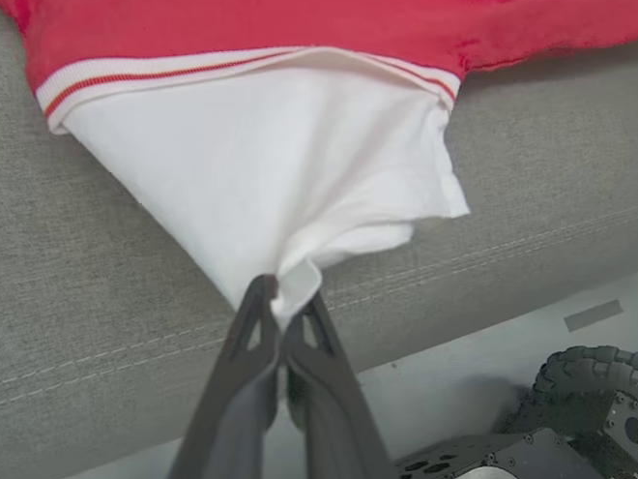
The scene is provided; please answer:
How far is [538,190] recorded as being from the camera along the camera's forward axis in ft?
0.913

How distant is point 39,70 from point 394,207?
0.133m

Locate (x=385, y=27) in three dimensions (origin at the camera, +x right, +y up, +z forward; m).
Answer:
(0.031, 0.099, 0.229)

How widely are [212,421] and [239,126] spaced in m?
0.116

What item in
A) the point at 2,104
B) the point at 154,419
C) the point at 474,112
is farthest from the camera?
the point at 474,112

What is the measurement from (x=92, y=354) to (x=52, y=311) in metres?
0.023

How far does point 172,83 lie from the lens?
0.538 feet

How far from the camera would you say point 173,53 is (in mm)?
183

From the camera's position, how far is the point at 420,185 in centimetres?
15.5

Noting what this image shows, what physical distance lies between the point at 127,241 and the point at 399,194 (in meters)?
0.108

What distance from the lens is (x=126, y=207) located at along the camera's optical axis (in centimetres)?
18.4

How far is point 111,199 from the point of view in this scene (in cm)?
18.3

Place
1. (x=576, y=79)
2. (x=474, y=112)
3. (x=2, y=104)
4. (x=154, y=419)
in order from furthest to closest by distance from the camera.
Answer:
1. (x=576, y=79)
2. (x=474, y=112)
3. (x=154, y=419)
4. (x=2, y=104)

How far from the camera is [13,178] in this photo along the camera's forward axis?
169 millimetres

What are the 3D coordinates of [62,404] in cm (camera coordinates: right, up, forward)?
(-10.0, -6.4, 17.2)

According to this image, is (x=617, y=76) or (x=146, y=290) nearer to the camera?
(x=146, y=290)

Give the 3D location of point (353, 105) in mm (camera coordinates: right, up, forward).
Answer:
(12, 49, 179)

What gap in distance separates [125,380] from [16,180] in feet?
0.293

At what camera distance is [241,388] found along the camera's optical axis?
0.072m

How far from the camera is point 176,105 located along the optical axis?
0.524 ft

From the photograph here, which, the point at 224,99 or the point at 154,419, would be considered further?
the point at 154,419

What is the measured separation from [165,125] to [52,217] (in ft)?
0.204

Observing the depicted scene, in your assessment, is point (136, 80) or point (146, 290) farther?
point (146, 290)
